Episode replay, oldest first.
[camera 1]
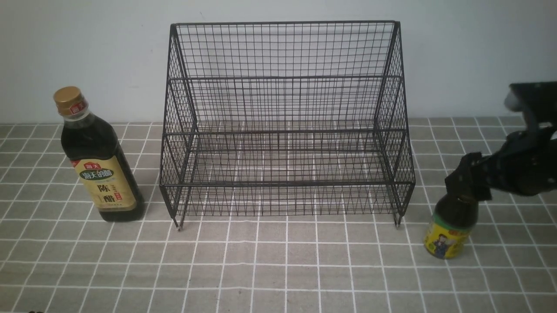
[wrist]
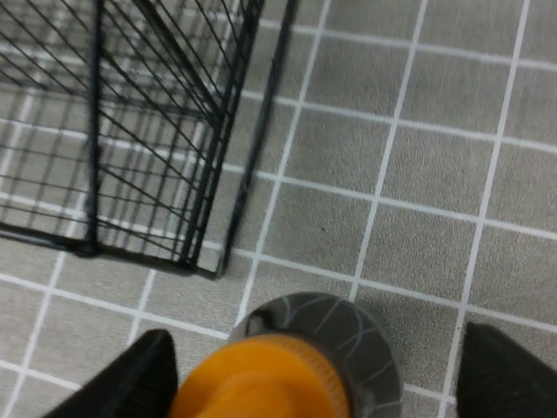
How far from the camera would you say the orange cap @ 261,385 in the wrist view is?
8.7 centimetres

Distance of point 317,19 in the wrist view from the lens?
30.1 centimetres

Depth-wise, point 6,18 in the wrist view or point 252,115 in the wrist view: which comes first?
Point 252,115 in the wrist view

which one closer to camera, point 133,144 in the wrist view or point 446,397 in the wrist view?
Point 446,397 in the wrist view

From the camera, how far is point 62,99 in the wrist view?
31.8 centimetres

